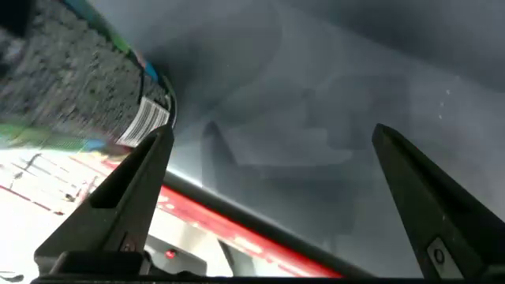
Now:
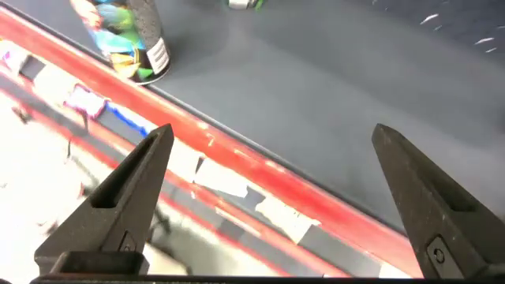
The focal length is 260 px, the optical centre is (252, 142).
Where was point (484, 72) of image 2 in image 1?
out of view
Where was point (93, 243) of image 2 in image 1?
on the gripper
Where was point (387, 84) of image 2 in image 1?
out of view
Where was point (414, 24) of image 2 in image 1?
out of view
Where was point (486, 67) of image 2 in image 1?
out of view
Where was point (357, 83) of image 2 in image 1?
[455, 61]
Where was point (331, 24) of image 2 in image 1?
out of view
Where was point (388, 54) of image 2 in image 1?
out of view
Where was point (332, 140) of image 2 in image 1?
hidden
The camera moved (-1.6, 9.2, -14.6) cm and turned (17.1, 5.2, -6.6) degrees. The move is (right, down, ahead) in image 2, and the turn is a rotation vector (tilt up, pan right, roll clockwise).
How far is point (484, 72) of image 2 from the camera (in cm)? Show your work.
Same point in image 1: out of view, so can't triangulate
Depth ≈ 36.3 cm
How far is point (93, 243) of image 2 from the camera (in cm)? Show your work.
Same point in image 1: it moves with the camera, so can't triangulate
Depth ≈ 6.7 cm
